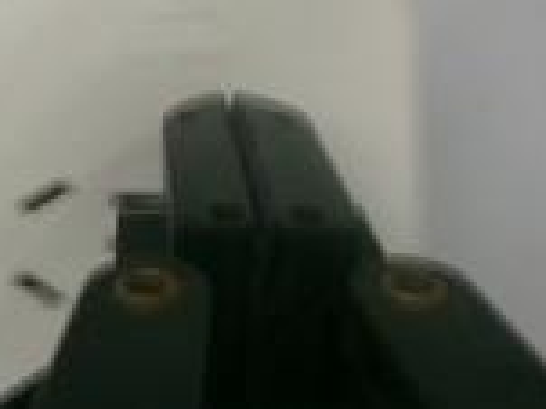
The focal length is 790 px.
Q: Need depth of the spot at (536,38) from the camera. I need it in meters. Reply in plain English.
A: Roughly 0.148 metres.
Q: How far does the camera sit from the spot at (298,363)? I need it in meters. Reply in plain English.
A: Estimated at 0.084 metres.
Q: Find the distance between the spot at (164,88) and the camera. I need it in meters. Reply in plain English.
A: 0.118 metres.
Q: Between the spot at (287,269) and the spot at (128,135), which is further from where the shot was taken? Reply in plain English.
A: the spot at (128,135)
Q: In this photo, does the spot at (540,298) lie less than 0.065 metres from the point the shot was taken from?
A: Nope.
